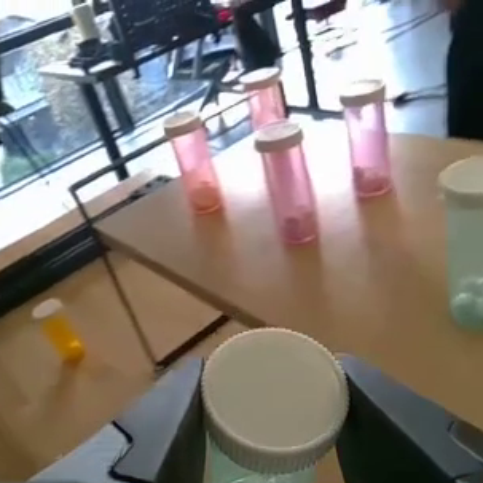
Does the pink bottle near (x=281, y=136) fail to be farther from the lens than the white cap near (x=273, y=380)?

no

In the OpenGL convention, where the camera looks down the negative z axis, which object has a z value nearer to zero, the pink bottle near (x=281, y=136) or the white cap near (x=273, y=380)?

the white cap

